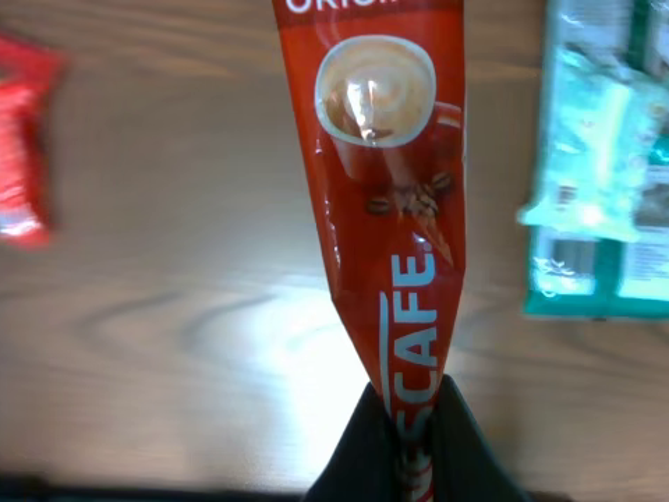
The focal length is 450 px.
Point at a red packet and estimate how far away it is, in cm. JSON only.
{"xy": [7, 70], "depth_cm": 33.9}
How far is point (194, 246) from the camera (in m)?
0.387
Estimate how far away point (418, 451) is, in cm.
6.5
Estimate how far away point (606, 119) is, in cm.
31.8
